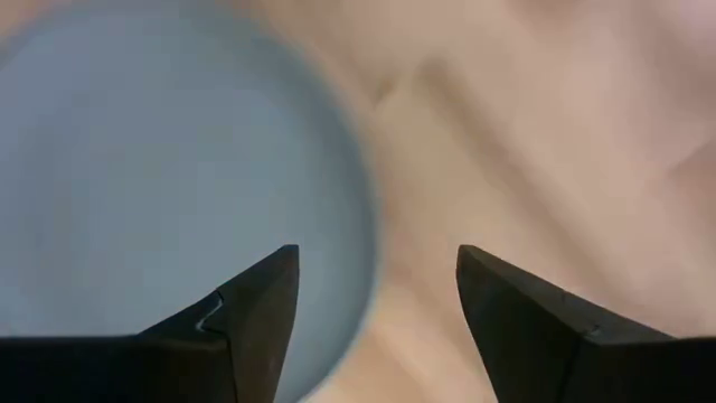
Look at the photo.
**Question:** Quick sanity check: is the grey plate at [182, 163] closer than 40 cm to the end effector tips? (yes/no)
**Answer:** yes

